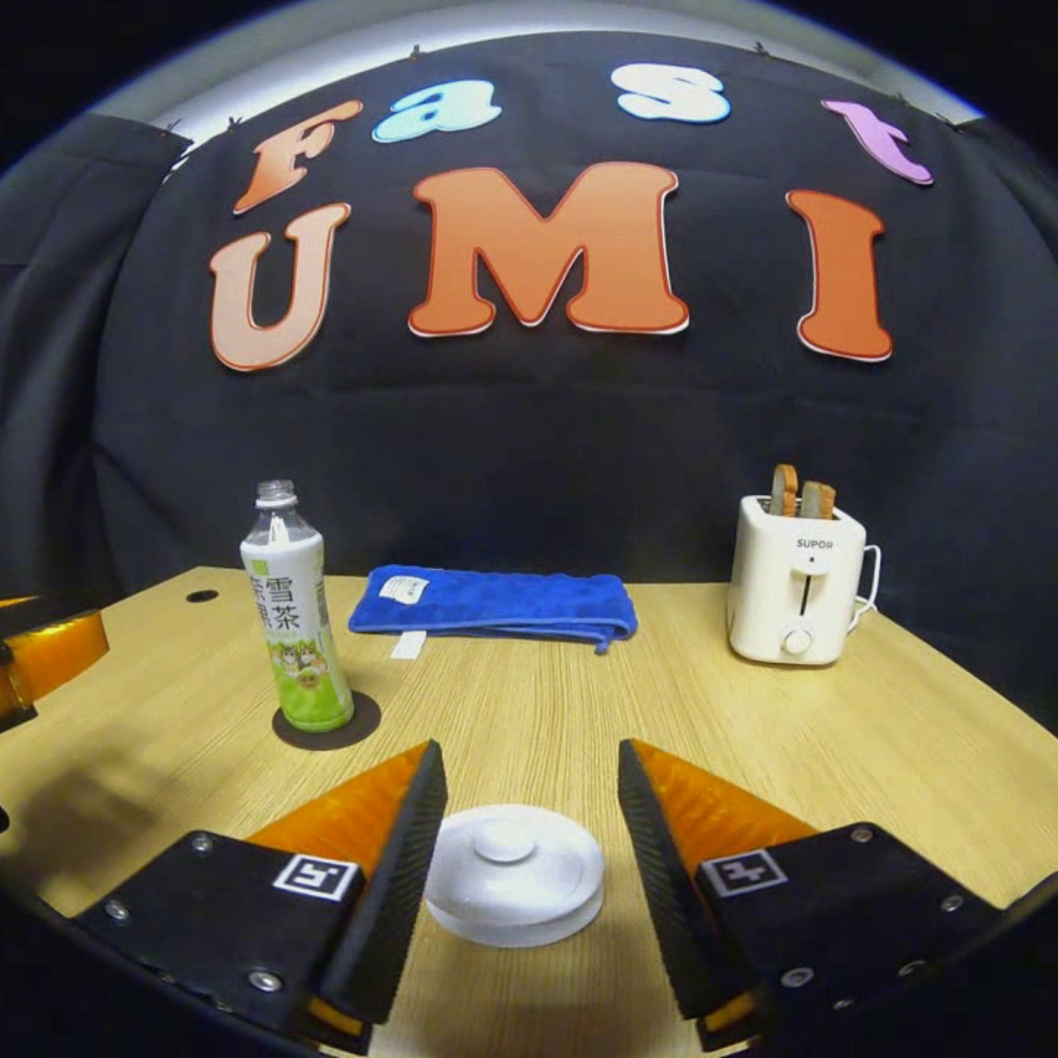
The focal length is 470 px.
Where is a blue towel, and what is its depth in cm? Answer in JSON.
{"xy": [438, 600], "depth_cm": 61.0}
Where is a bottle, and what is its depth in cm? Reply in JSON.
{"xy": [281, 548], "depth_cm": 28.8}
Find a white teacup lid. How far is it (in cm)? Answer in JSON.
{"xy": [516, 869], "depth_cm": 14.8}
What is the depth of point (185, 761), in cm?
26.8
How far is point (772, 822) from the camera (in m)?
0.081
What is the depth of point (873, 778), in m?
0.232
